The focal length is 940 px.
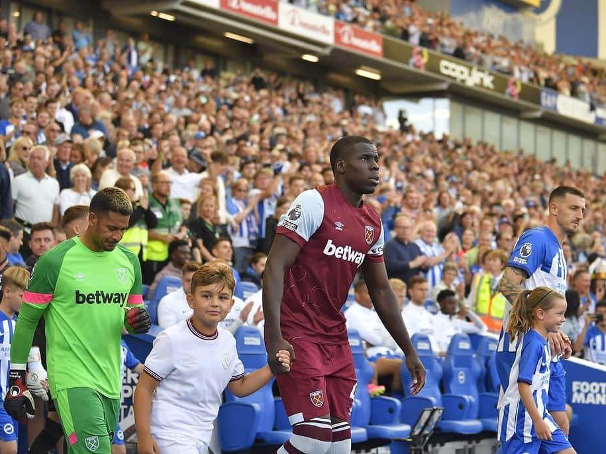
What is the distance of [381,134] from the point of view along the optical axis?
25673 mm

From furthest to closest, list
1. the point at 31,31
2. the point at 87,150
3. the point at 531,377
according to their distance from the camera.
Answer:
the point at 31,31 → the point at 87,150 → the point at 531,377

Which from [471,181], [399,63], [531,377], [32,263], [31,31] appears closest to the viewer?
[531,377]

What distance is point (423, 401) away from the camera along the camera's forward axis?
9.10 meters

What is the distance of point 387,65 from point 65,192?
2090 centimetres

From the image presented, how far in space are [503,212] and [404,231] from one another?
6.37 meters

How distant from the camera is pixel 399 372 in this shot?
9.48 m

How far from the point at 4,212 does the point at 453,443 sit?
511 cm

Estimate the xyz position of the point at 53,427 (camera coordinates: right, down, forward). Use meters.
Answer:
(-1.53, 1.23, 5.79)

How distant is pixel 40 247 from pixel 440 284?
20.4 ft

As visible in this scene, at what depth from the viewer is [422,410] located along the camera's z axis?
8952 millimetres

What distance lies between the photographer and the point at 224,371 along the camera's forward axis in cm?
529

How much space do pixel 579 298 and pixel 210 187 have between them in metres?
5.43

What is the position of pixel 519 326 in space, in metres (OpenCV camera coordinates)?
(1.48, 0.68, 6.36)

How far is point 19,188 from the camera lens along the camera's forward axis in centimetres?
979

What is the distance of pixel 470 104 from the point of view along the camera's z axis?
34.1 m

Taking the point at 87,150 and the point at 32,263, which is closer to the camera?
the point at 32,263

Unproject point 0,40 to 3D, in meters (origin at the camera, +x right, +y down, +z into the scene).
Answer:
(-4.99, -3.07, 15.49)

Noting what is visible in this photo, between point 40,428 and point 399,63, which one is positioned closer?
point 40,428

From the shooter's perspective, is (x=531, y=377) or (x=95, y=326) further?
(x=531, y=377)

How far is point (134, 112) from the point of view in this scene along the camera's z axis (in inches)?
590

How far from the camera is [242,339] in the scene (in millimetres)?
7860

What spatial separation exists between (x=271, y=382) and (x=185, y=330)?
3.07 metres
